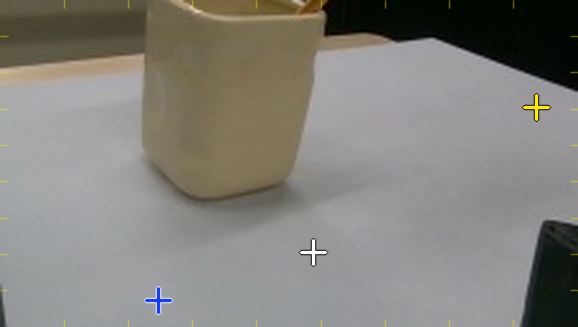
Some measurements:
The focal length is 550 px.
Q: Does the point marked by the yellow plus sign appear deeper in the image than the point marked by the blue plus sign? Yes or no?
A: Yes
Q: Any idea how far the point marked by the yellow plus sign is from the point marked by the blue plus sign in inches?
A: 18.3 inches
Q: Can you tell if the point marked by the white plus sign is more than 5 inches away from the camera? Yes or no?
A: Yes
